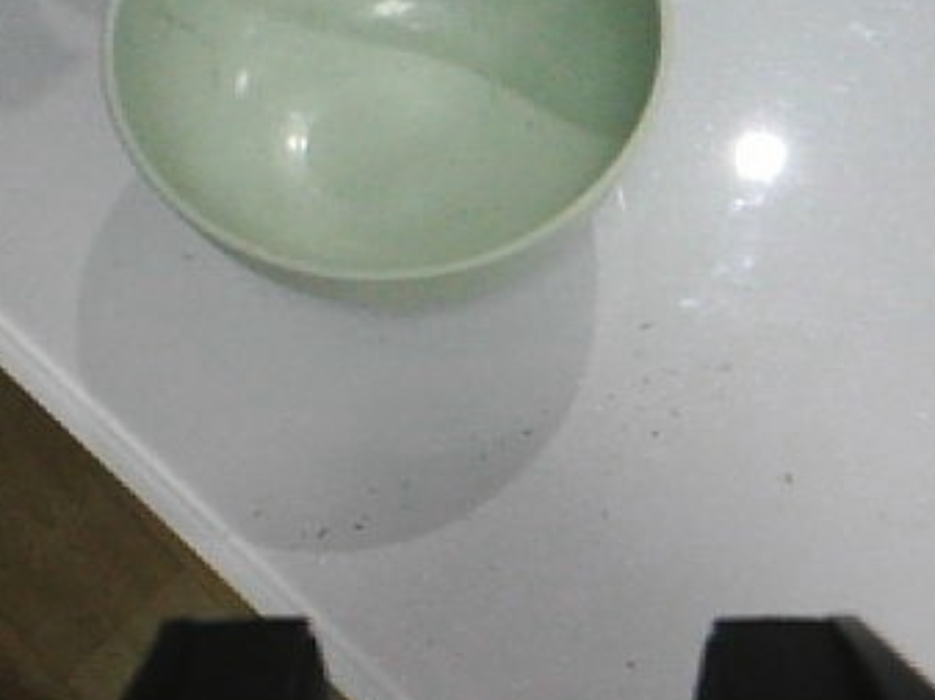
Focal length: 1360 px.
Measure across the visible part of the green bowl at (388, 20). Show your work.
Real span ≈ 12.8 cm
Edge pixels: (106, 47), (659, 47)
Apparent span = 659 − 106 = 553 px
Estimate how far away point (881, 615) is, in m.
0.331
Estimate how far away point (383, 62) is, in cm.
37.2
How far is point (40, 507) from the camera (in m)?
1.125
